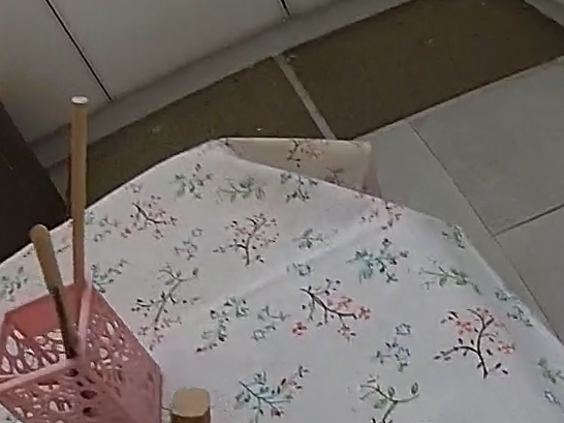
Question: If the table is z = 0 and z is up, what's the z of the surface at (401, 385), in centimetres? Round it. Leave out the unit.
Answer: 0

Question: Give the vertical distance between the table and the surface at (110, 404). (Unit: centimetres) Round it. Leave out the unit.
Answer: 5

